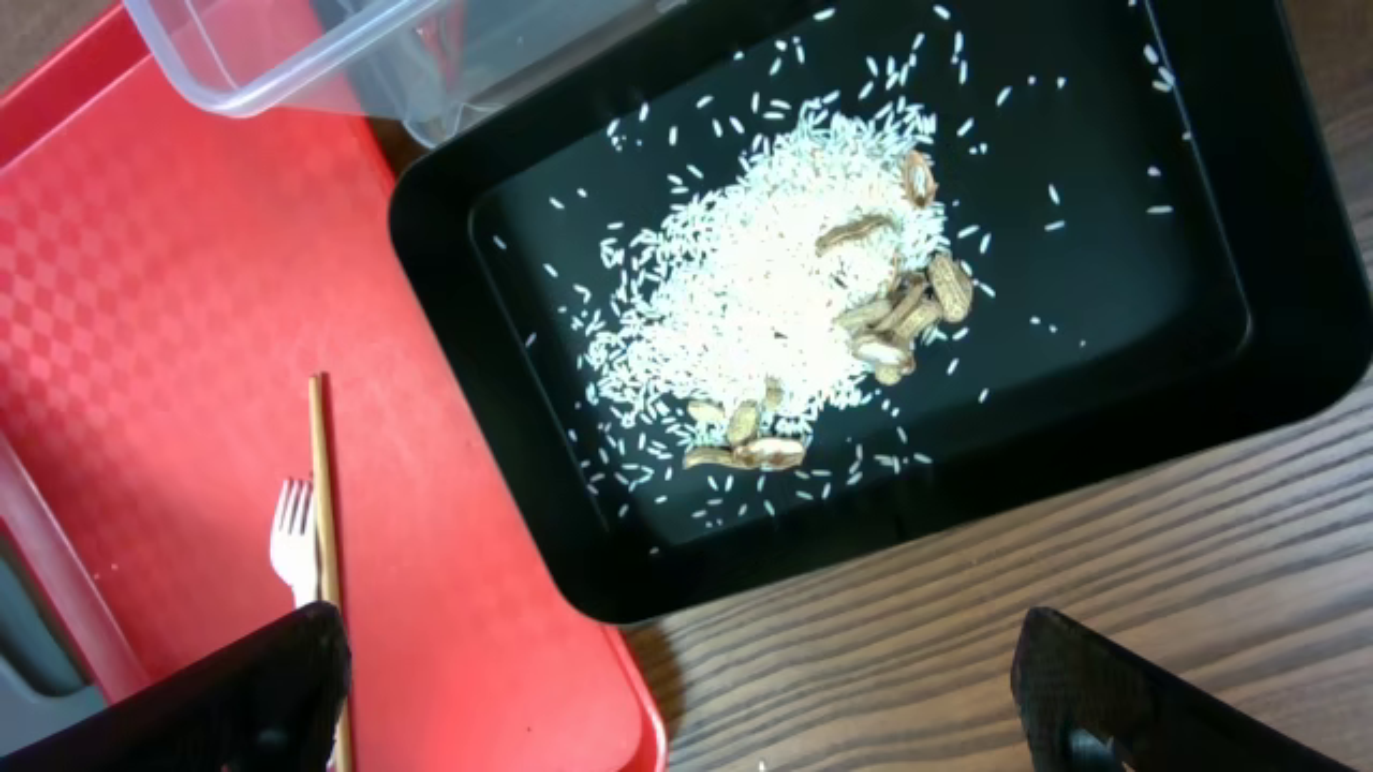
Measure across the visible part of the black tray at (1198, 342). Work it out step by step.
Actual size ≈ 27.2 cm
Edges: (458, 377), (1309, 114)
Size in the image = √((1309 - 458)² + (377 - 114)²) = 891 px
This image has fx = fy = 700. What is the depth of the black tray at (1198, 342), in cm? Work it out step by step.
Depth = focal length · actual size / size in the image = 700 · 27.2 / 891 = 21.4 cm
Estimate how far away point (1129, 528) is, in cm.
25.5
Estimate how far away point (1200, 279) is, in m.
0.232
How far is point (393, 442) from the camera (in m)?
0.313
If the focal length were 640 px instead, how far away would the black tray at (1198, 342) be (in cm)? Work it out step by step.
Depth = focal length · actual size / size in the image = 640 · 27.2 / 891 = 19.5 cm
